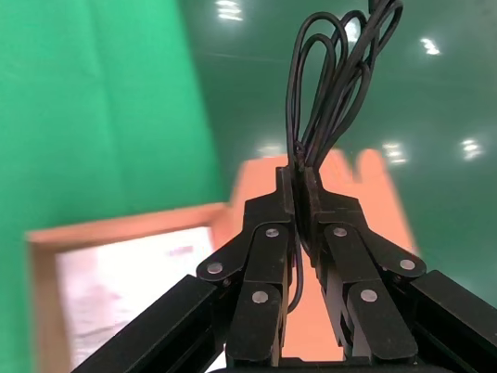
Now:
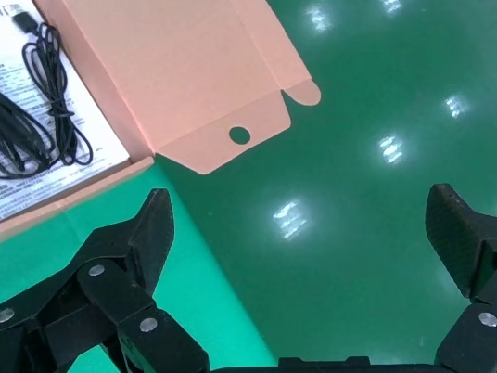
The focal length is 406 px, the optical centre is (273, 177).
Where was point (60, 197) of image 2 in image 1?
out of view
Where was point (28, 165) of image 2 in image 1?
out of view
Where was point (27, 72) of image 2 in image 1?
hidden
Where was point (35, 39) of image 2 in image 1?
hidden
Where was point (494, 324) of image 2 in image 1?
on the gripper
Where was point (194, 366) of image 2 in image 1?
on the gripper
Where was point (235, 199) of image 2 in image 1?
out of view
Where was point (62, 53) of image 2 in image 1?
hidden
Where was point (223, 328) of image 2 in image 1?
out of view
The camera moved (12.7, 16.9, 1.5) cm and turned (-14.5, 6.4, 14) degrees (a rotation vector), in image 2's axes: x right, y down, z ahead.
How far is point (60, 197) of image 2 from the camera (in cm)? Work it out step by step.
In image 1: out of view, so can't triangulate
Depth by eye ≈ 37.8 cm
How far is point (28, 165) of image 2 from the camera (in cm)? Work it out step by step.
In image 1: out of view, so can't triangulate
Depth by eye ≈ 37.0 cm
